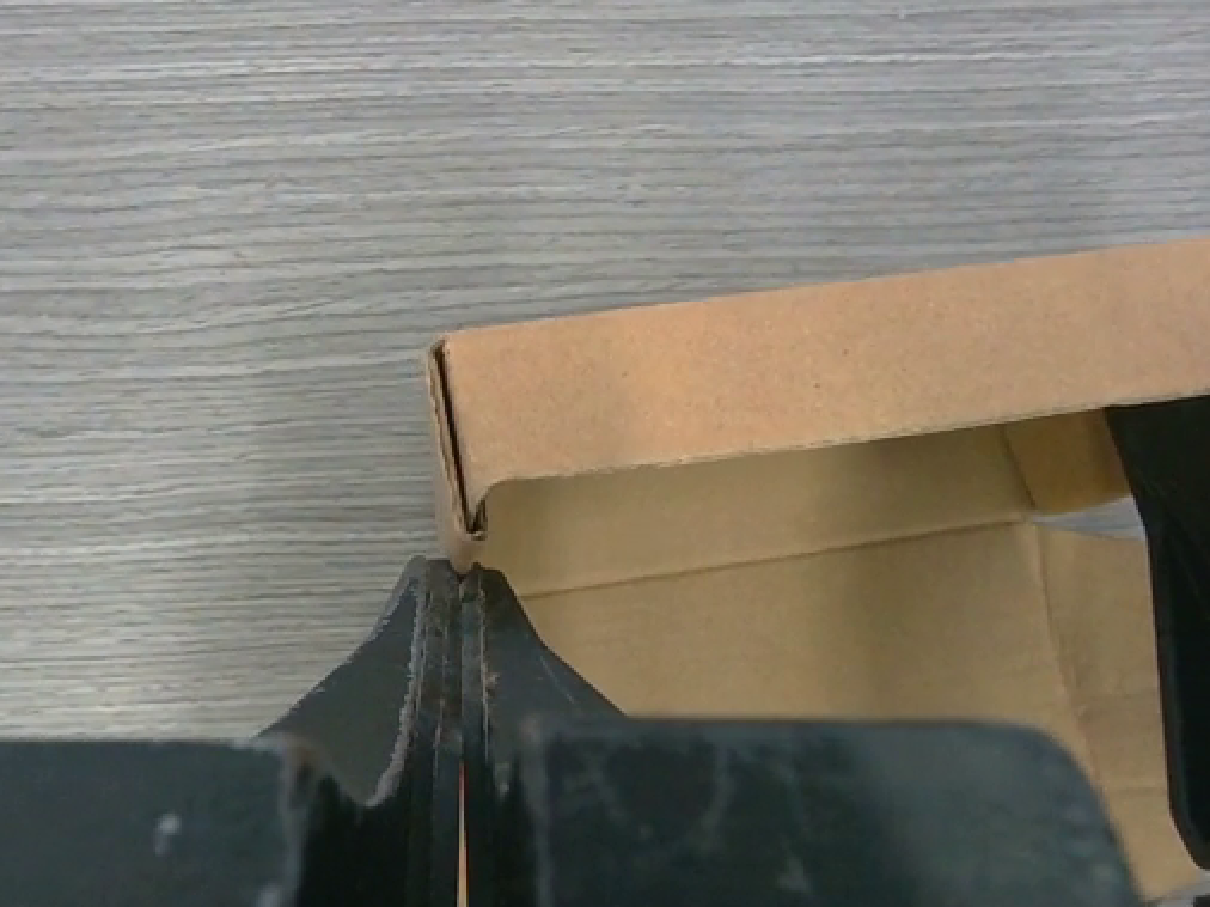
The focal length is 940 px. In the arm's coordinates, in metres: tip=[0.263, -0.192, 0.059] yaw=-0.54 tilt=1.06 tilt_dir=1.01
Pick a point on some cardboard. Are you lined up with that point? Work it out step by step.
Cardboard: at (761, 503)
Where the gripper would land, going straight down: (450, 606)
Gap right in the image ≈ 0.064 m
Gap up in the image ≈ 0.021 m
Image right, in the arm's axes = (cos(yaw), sin(yaw)) = (cos(-0.54), sin(-0.54)) = (0.858, -0.514)
Image up, in the arm's axes = (-sin(yaw), cos(yaw)) = (0.514, 0.858)
Move = gap right · image right + gap up · image up = 0.064 · (0.858, -0.514) + 0.021 · (0.514, 0.858) = (0.066, -0.015) m
New position = tip + move = (0.263, -0.192) + (0.066, -0.015) = (0.329, -0.207) m
Distance to move = √(0.066² + (-0.015)²) = 0.068 m
Lined up (within 0.02 m)? 0.068 ≥ 0.02, so no
